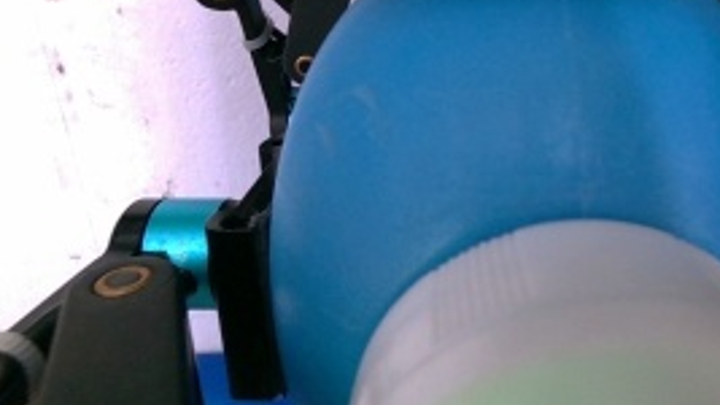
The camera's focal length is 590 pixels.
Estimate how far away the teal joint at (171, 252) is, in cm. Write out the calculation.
Physical size ≈ 1.0 cm
Endpoints: (144, 250), (208, 255)
Size in pixels = √((208 − 144)² + (255 − 250)²) = 64 px
Distance = focal length × physical size ÷ size in pixels = 590 × 1.0 ÷ 64 = 9.2 cm
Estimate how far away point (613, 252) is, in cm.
6.5
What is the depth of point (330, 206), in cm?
7.7
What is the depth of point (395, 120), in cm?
7.5
